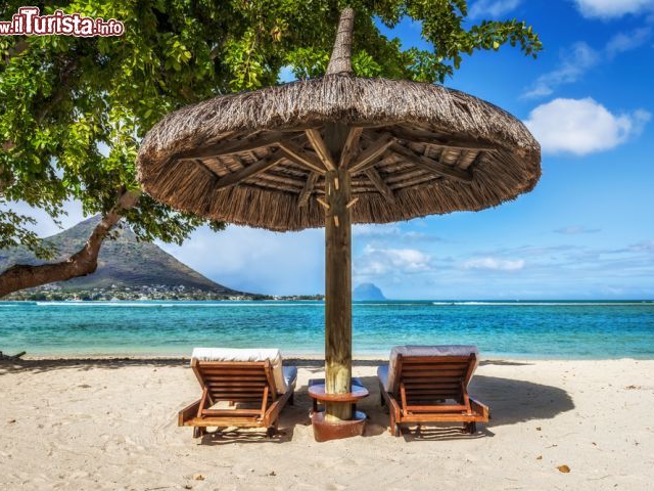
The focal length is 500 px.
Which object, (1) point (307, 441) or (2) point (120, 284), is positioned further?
(2) point (120, 284)

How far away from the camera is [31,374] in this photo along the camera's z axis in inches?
292

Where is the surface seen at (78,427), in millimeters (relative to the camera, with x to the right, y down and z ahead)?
(-2282, 1665, 4609)

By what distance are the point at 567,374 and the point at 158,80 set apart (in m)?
7.44

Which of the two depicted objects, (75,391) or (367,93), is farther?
(75,391)

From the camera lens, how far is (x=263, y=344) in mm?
18137

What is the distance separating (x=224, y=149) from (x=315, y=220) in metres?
2.35

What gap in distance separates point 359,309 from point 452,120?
53709mm

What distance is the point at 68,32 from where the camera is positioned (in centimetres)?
726

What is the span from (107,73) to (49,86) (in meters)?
1.03

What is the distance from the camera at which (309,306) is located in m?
65.3

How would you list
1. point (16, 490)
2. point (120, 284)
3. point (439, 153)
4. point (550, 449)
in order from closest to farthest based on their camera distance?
point (16, 490) → point (550, 449) → point (439, 153) → point (120, 284)

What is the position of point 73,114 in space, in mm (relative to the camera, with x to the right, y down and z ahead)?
(-5182, -2683, 10255)

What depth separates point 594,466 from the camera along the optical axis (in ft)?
10.9

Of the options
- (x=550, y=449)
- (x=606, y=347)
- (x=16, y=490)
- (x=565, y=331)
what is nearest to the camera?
(x=16, y=490)

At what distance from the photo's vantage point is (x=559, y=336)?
2174 cm

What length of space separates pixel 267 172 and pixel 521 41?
13.8 feet

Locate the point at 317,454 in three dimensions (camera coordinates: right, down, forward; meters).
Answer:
(-0.07, 1.55, 3.67)

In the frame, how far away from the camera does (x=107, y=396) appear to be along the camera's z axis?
592cm

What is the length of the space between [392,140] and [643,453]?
119 inches

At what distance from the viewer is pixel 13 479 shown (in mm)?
3316

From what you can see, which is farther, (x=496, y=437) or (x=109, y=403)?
(x=109, y=403)

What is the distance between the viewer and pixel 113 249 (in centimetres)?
7860
